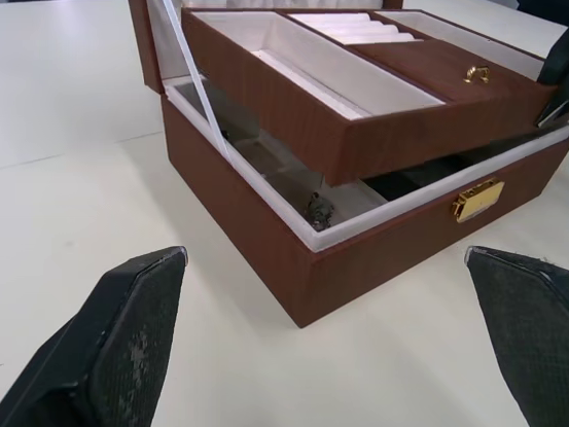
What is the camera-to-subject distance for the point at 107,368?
0.195ft

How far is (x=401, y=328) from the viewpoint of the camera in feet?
0.674

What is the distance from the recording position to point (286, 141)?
17.6 cm

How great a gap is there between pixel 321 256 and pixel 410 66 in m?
0.114

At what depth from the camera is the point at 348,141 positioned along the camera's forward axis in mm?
151

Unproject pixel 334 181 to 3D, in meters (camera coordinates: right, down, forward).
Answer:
(0.020, -0.013, 0.161)

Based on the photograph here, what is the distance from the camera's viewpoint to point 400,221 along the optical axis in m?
0.194

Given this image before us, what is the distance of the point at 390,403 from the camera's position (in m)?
0.174

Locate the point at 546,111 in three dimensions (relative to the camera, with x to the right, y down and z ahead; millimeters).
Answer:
(152, -59, 230)

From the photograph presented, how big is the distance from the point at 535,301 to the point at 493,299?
0.58 inches

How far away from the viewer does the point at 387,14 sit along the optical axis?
31.5 cm

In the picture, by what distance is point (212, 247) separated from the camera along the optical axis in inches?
9.40

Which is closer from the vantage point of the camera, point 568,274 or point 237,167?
point 568,274

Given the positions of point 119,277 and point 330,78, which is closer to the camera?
point 119,277

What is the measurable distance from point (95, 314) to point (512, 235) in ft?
0.889

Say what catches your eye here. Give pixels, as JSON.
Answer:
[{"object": "chain", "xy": [320, 211]}]

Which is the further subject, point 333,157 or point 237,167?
point 237,167

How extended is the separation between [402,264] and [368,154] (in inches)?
3.43
